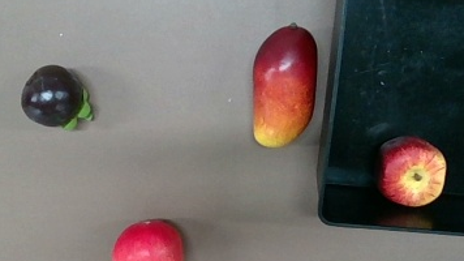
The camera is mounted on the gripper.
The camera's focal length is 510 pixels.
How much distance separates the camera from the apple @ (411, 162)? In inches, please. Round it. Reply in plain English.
The estimated depth of the apple @ (411, 162) from the camera is 19 in.

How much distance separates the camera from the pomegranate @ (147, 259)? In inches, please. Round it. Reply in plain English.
The estimated depth of the pomegranate @ (147, 259) from the camera is 21 in.

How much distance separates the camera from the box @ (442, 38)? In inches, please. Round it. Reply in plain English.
The estimated depth of the box @ (442, 38) from the camera is 20 in.

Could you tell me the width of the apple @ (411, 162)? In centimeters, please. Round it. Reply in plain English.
To grasp the apple @ (411, 162), the gripper must open about 6 cm.

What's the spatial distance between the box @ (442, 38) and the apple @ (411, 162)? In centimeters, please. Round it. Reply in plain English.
From the box @ (442, 38) to the apple @ (411, 162) it is 14 cm.

